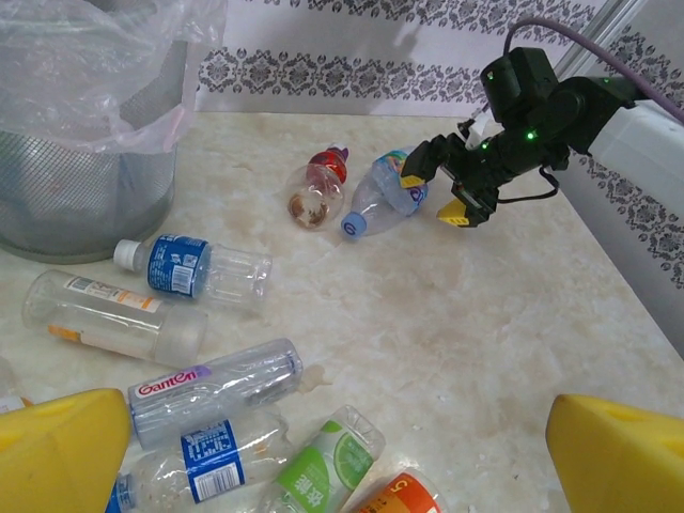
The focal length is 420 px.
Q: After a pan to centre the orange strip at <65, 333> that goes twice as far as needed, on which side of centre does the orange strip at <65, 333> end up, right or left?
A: right
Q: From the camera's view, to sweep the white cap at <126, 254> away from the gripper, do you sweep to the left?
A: yes
